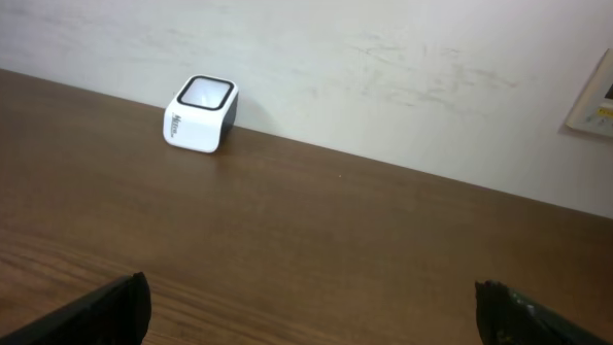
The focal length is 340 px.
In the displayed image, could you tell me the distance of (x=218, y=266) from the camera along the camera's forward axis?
1.083 feet

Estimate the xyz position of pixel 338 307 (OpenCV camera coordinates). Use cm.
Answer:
(3.0, 12.7, 31.3)

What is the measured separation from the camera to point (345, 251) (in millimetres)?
386

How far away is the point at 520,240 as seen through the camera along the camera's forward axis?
47.9 cm

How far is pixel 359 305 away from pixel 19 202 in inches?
14.71

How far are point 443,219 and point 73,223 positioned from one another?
1.532 feet

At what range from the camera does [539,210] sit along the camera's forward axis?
1.885 feet

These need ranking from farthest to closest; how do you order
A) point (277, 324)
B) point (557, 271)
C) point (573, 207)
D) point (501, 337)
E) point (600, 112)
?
point (573, 207) → point (600, 112) → point (557, 271) → point (277, 324) → point (501, 337)

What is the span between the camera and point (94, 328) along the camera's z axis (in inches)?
2.96

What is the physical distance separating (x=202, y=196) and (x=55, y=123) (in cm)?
30.2

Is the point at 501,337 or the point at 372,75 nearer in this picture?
the point at 501,337

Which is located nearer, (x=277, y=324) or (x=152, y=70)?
(x=277, y=324)

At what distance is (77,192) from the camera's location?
389mm

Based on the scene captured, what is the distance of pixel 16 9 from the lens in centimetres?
62.9

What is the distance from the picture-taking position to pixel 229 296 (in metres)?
0.30

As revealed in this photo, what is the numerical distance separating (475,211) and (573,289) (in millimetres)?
162

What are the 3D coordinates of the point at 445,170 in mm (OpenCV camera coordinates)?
(259, -4, 622)

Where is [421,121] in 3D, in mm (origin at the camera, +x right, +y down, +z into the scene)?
(203, -91, 590)

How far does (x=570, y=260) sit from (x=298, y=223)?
1.262 ft

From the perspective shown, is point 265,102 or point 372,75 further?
point 265,102

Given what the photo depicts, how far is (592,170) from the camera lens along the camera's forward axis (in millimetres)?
575

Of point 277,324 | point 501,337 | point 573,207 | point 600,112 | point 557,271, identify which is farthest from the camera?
point 573,207

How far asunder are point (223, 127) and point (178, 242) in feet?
0.77
